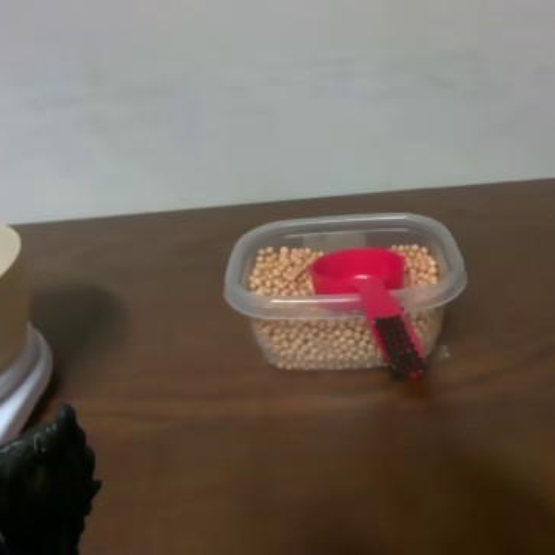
1. How close are the fingertips to the red scoop seen at <363, 264>, distance-wise? Measure in centimetres. Number only.
26.8
